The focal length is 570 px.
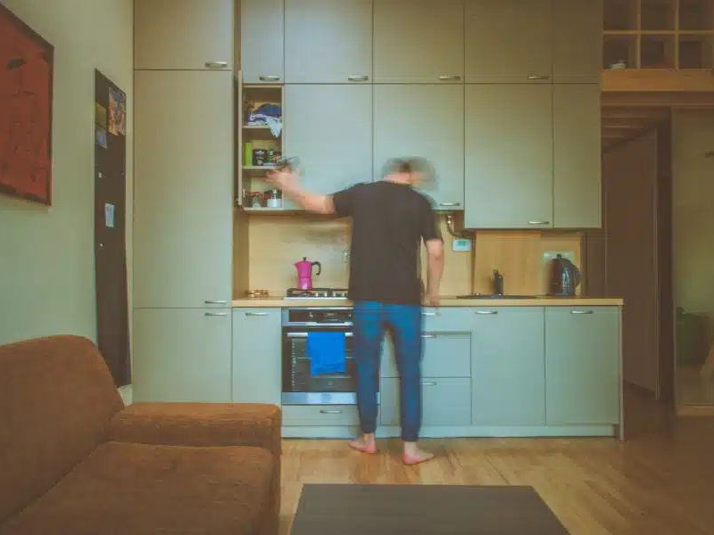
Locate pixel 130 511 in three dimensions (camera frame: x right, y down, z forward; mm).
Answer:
(-555, 598, 1390)

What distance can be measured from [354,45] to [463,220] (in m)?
1.38

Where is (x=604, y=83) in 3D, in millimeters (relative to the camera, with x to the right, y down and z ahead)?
(1833, -1366, 4284)

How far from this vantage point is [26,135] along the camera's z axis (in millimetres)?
2116

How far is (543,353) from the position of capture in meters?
3.62

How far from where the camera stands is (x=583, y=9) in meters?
3.89

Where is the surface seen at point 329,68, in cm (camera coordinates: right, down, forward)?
(-18, -133, 381)

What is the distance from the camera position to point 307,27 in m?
3.80

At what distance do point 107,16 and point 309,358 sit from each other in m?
2.23

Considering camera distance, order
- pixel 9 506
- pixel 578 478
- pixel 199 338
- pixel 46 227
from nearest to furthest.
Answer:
pixel 9 506 → pixel 46 227 → pixel 578 478 → pixel 199 338

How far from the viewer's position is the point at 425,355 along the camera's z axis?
3583 millimetres

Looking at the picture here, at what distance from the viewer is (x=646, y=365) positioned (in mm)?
5085

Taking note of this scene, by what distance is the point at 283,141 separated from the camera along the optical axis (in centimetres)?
379

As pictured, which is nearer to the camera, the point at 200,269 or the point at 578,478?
the point at 578,478

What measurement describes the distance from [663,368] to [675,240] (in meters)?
1.08

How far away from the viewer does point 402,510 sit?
4.64 ft

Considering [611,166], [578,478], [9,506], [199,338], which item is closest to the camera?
[9,506]

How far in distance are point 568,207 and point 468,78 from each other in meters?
1.09

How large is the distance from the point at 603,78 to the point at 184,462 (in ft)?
13.1

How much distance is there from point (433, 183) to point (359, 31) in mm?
1123

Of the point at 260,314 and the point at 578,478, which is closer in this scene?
the point at 578,478

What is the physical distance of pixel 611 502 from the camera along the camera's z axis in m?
2.57
